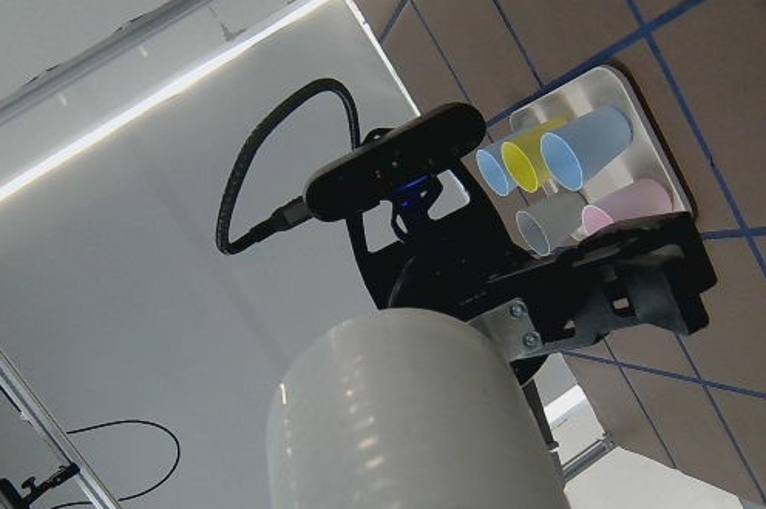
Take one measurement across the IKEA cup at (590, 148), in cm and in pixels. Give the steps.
Actual span ≈ 6.4 cm
Opposite edges: (568, 123), (605, 165)
Span in the image = sqrt((605 - 568)^2 + (165 - 123)^2) = 56 px
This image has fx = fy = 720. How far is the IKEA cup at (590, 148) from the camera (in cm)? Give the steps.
Depth = focal length * actual span / span in the image = 720 * 6.4 / 56 = 82.3 cm
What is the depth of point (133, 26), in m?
1.274
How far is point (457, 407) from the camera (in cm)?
14.0
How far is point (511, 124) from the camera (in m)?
1.080
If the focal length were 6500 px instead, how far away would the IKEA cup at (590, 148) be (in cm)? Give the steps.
Depth = focal length * actual span / span in the image = 6500 * 6.4 / 56 = 742.9 cm
